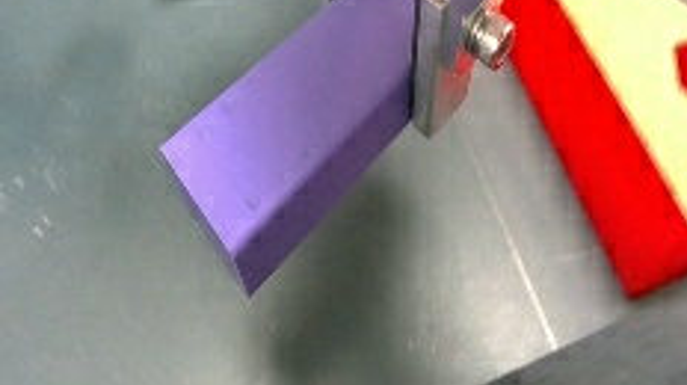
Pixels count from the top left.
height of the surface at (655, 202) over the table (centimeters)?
~3.9cm

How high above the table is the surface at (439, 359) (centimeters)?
~0.0cm

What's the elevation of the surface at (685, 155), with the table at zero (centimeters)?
~4.9cm

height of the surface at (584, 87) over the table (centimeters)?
~3.7cm

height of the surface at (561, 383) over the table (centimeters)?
~1.9cm

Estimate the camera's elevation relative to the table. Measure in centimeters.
~18.6cm

